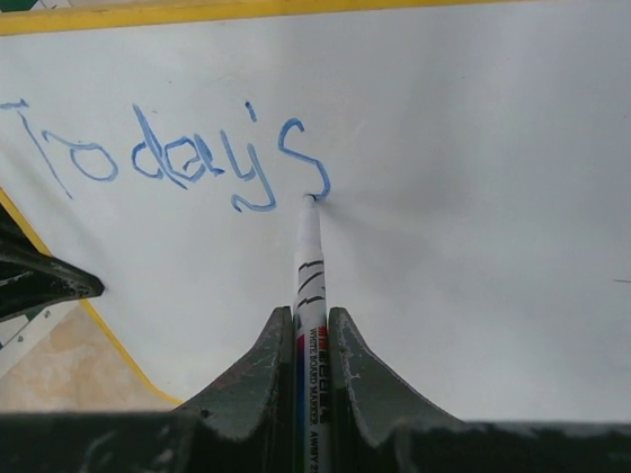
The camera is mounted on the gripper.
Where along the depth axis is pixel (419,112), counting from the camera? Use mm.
about 151 mm
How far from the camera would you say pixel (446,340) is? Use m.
about 0.229 m
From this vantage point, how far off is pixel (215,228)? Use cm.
about 21.5 cm
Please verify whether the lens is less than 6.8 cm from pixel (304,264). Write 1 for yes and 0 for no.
0
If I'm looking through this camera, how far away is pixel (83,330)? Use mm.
about 418 mm
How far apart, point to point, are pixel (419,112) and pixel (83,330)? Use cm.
about 37.2 cm
